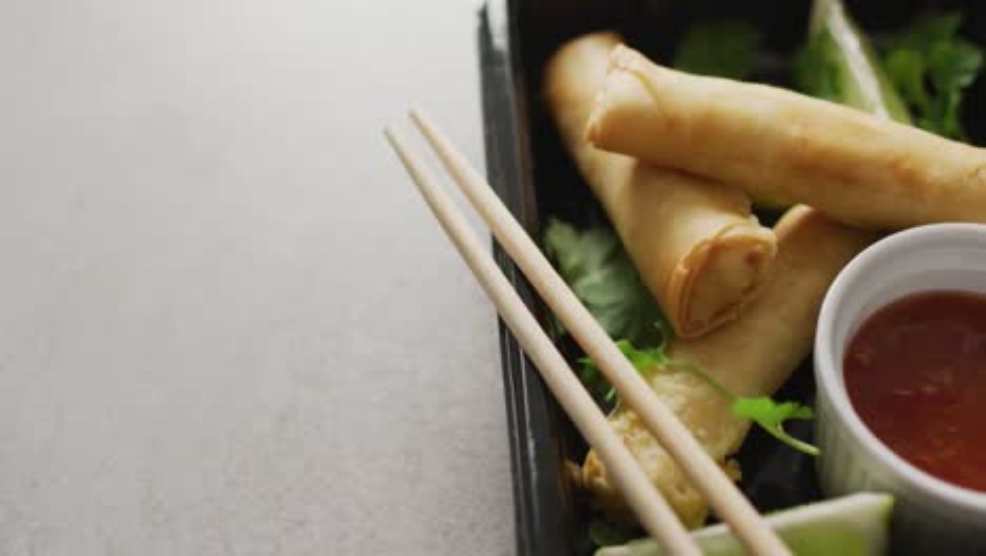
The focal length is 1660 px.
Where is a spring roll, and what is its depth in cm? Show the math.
Location: (738, 363)
Edges: (620, 510), (843, 228)
Size in pixels = sqrt((843 - 620)^2 + (510 - 228)^2) = 360 px
Actual size ≈ 9.2 cm
Depth = focal length * actual size / size in pixels = 1660 * 9.2 / 360 = 42.4 cm
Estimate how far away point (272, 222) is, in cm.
54.5
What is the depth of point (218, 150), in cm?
57.3
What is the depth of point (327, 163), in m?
0.566
